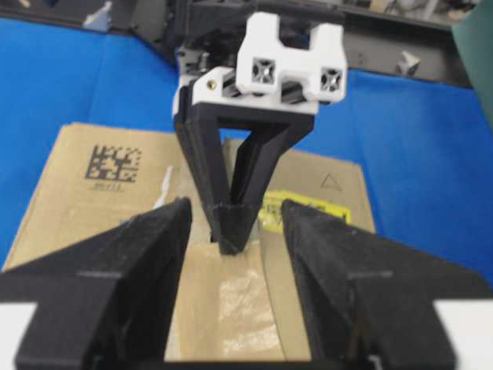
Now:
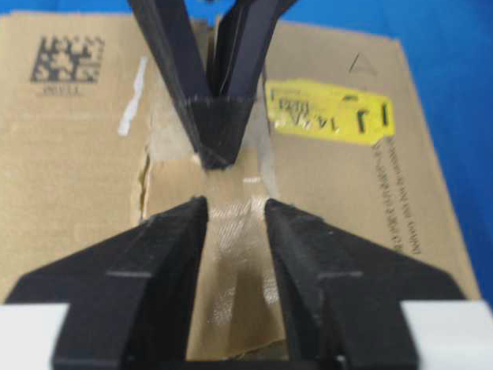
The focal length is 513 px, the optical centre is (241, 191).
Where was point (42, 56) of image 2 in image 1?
[95, 159]
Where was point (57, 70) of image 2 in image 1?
[105, 171]
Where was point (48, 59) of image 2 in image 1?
[99, 162]
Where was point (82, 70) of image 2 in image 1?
[124, 172]
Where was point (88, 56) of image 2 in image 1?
[129, 162]
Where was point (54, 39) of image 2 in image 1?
[104, 147]
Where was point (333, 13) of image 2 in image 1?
[316, 130]
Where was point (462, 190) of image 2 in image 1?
hidden
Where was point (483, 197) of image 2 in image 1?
hidden
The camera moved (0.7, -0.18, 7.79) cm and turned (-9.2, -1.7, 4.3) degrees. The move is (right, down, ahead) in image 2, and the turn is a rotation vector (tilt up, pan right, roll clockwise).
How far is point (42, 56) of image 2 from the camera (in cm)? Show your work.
Same point in image 1: (95, 159)
Lens distortion: small
Corrected for the turn = (95, 159) rotated by (9.2, 1.7, -4.3) degrees = (103, 86)
Disparity in x = 103 - 42 = 61 px
Pixels from centre = 103 - 241 = -138 px
Depth = (focal length × move right - pixels from centre × move ahead) / disparity = (513 × 0.7 - (-138) × 7.79) / 61 = (359.1 - (-1075.02)) / 61 = 1434.12 / 61 = 23.5 cm
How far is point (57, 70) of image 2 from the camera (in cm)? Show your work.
Same point in image 1: (105, 171)
Lens distortion: small
Corrected for the turn = (105, 171) rotated by (9.2, 1.7, -4.3) degrees = (115, 98)
Disparity in x = 115 - 57 = 58 px
Pixels from centre = 115 - 241 = -126 px
Depth = (focal length × move right - pixels from centre × move ahead) / disparity = (513 × 0.7 - (-126) × 7.79) / 58 = (359.1 - (-981.54)) / 58 = 1340.64 / 58 = 23.1 cm
